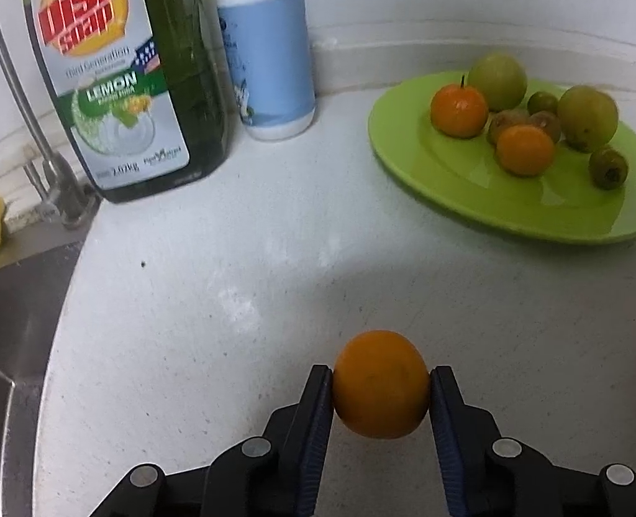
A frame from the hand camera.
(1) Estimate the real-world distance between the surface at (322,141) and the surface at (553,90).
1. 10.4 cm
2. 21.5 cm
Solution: 2
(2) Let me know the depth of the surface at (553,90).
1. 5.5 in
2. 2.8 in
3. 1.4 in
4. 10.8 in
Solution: 4
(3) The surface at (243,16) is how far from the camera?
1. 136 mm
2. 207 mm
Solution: 2
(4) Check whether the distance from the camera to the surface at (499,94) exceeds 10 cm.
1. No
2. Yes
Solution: 2
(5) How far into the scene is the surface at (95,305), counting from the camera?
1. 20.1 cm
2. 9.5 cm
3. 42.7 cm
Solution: 1
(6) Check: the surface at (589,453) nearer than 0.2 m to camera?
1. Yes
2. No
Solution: 1
